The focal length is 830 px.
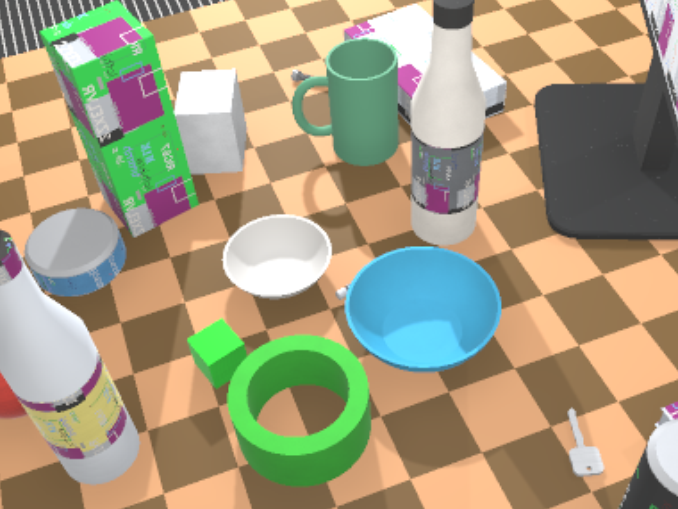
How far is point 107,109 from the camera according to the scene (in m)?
0.695

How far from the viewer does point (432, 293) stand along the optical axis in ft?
2.350

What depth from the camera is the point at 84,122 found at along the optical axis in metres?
0.717

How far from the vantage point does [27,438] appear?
65.3 cm

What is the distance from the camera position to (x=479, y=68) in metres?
0.876

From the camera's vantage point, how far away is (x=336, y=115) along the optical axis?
81.2 centimetres

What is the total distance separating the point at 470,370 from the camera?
0.670 meters

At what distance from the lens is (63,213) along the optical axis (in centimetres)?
77.3
